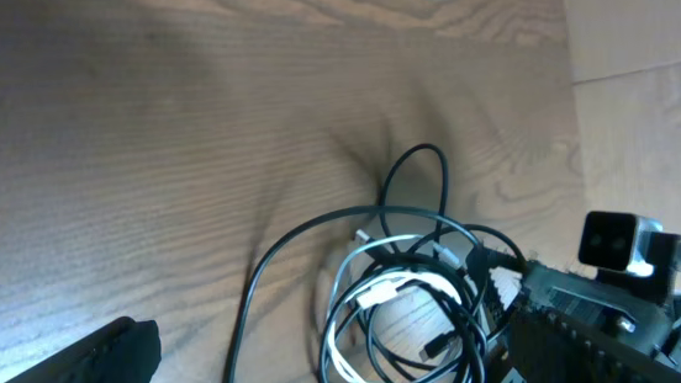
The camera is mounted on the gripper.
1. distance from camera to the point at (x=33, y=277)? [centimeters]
17.5 cm.
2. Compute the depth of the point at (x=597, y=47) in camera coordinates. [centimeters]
74.2 cm.
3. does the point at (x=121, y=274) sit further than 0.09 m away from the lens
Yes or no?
Yes.
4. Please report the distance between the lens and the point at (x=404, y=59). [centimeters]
38.5 cm.
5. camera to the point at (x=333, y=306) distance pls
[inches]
11.9 in.
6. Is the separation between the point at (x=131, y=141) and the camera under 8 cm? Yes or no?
No.
